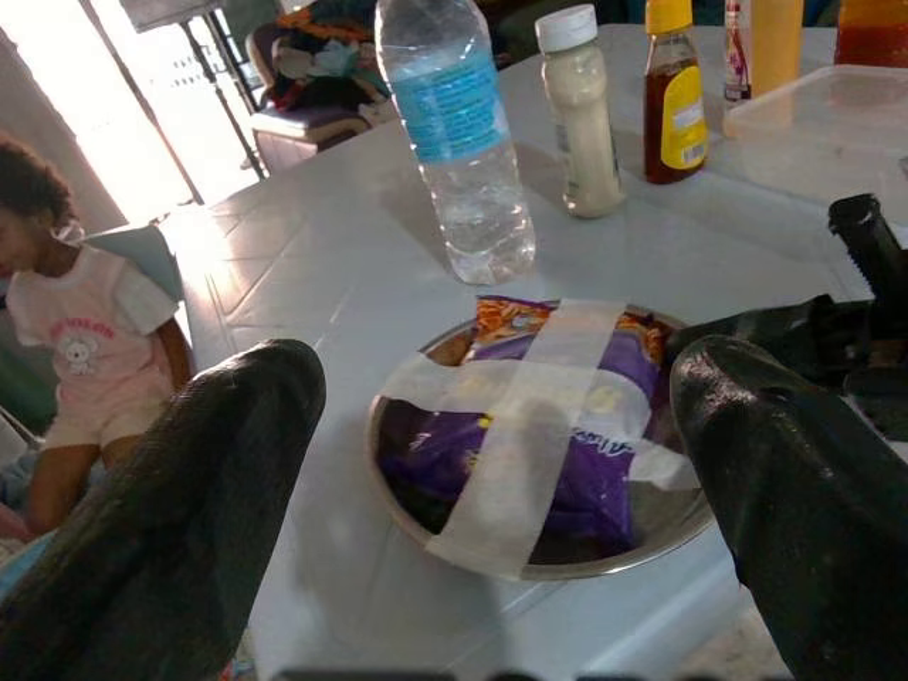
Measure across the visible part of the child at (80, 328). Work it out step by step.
Physical size: about 28.4 cm
Edge pixels: (17, 336), (172, 318)
Size in pixels = sqrt((172 - 17)^2 + (336 - 318)^2) = 156 px
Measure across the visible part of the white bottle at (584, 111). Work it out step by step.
Physical size: about 3.6 cm
Edge pixels: (553, 117), (607, 107)
Size in pixels = sqrt((607 - 553)^2 + (117 - 107)^2) = 55 px
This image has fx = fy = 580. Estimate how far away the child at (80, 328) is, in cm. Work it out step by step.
Distance from the camera = focal length * physical size / size in pixels = 580 * 28.4 / 156 = 105.6 cm
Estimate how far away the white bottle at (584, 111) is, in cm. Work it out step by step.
Distance from the camera = focal length * physical size / size in pixels = 580 * 3.6 / 55 = 38.0 cm
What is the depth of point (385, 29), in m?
0.315
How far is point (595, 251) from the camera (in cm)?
40.2
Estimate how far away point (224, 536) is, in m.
0.066
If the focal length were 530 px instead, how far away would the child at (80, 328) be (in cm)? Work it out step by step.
Distance from the camera = focal length * physical size / size in pixels = 530 * 28.4 / 156 = 96.5 cm
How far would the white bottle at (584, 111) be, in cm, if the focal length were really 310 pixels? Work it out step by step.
Distance from the camera = focal length * physical size / size in pixels = 310 * 3.6 / 55 = 20.3 cm
